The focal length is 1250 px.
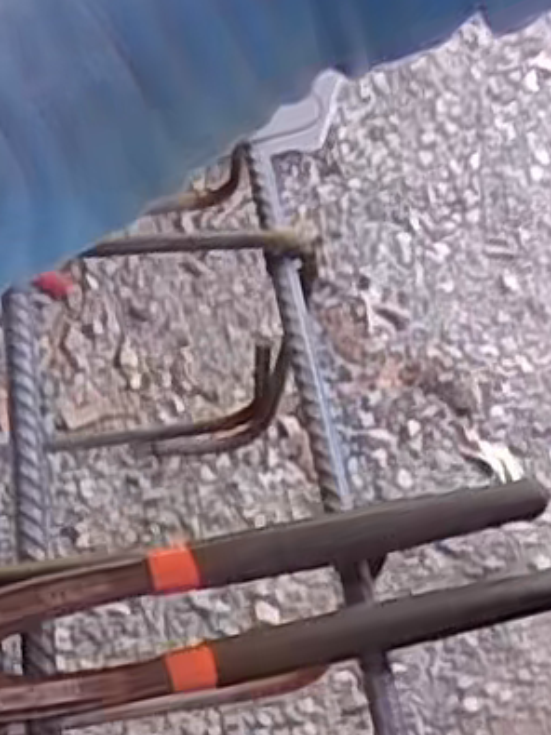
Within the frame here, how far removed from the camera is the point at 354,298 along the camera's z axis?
702mm

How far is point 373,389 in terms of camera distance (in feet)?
2.198

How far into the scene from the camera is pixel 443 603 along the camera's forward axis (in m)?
0.371

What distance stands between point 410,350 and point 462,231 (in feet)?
0.341

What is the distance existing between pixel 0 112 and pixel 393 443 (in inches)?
16.37

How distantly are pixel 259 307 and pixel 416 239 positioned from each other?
11.2cm

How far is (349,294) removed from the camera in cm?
70.4

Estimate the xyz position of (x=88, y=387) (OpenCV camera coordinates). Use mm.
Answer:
(-97, 11, 642)

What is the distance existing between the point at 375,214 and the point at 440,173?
0.055 metres

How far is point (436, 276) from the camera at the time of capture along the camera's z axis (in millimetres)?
730

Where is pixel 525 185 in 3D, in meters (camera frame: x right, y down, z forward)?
(0.152, -0.111, 0.781)

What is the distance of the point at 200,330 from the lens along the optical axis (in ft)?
2.242

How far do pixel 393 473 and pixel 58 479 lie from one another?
169mm

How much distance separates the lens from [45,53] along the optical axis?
0.264 metres

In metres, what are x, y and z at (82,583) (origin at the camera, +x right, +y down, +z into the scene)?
(-0.053, 0.060, 0.343)

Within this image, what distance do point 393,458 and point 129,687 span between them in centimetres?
32.3

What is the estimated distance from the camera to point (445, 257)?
741mm

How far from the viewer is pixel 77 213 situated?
0.944ft
